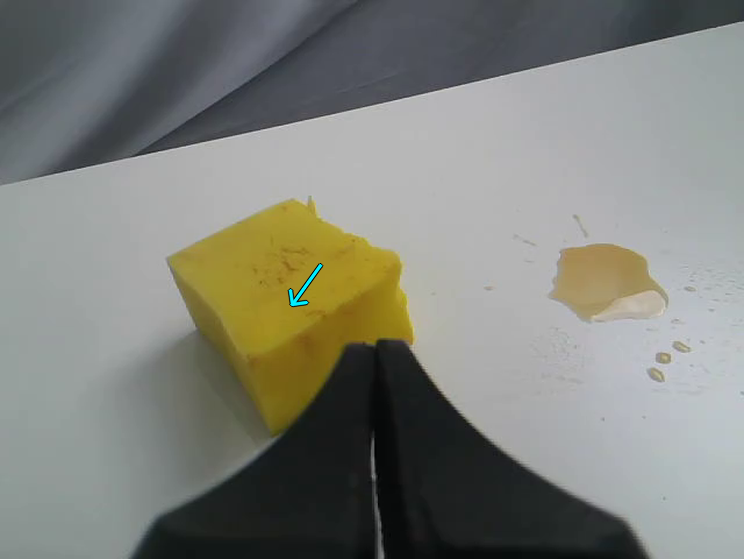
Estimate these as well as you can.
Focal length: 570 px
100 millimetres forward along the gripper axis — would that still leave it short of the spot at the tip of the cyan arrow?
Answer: yes
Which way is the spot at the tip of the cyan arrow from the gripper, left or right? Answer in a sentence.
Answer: I'm going with left.
